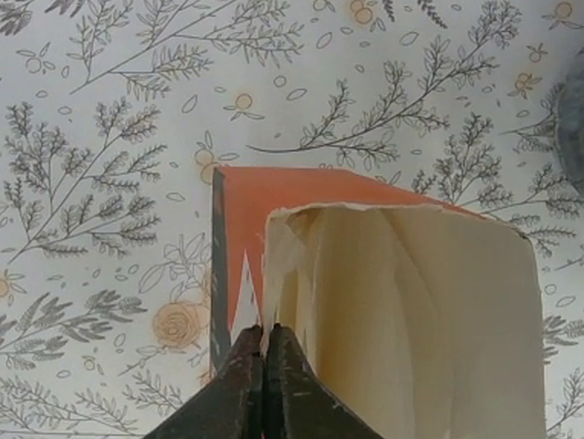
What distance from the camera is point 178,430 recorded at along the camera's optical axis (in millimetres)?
82

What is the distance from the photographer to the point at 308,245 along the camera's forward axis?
16.2cm

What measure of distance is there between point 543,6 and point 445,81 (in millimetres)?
64

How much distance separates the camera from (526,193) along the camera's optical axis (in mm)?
335

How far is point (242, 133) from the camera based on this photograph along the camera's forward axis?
0.331 meters

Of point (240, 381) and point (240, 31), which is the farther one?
point (240, 31)

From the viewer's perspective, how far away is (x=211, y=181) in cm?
33.3

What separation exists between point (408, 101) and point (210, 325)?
16.5cm

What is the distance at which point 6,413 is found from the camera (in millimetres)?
338

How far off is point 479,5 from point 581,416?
0.238 meters

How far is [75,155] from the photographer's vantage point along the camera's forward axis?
1.085 feet

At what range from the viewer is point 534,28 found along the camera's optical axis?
1.084 ft

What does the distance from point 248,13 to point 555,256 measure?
0.707 ft

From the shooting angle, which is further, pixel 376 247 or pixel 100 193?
pixel 100 193

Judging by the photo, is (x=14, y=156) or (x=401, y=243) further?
(x=14, y=156)

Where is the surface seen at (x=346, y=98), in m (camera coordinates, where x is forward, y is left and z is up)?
(0.331, -0.029, 0.065)

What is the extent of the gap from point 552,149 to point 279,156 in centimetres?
15.0

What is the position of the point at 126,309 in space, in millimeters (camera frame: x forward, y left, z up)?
(336, 94, -51)

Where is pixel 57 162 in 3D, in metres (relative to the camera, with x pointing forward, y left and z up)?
(0.331, 0.130, 0.031)

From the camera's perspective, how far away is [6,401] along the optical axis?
0.338m

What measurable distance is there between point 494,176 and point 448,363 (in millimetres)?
195

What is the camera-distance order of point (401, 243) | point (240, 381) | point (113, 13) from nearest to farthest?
point (240, 381) < point (401, 243) < point (113, 13)

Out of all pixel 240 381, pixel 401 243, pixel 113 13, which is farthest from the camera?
pixel 113 13
